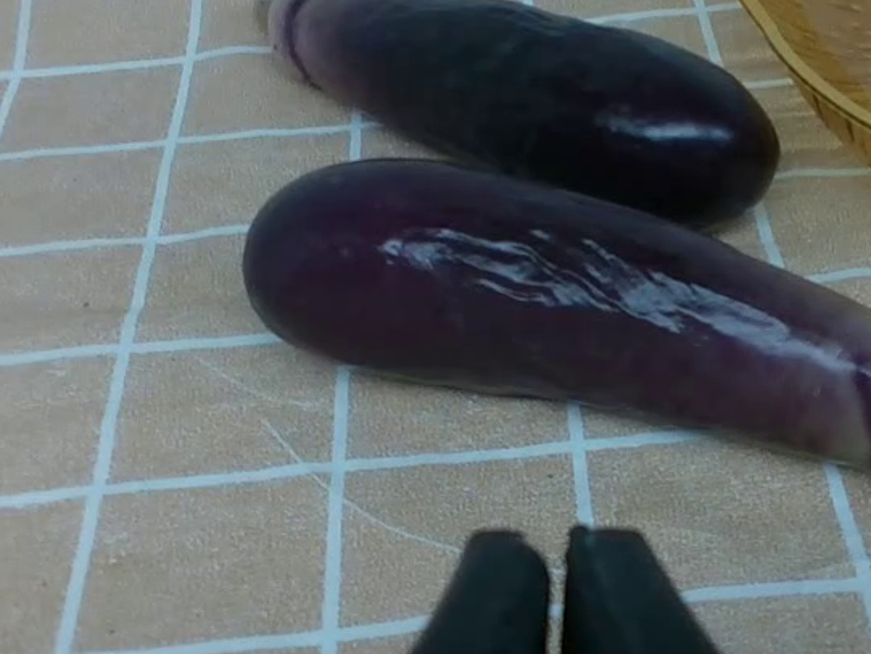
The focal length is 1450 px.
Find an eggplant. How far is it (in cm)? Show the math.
Pixel: (461, 277)
Endpoints: (659, 421), (703, 233)
Size in the image = √((703 − 659)² + (421 − 233)²) = 193 px
Physical size ≈ 3.7 cm
Depth = focal length × physical size / size in the image = 1450 × 3.7 / 193 = 27.8 cm
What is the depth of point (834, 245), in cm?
33.0
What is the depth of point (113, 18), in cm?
42.5
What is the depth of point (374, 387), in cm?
30.9
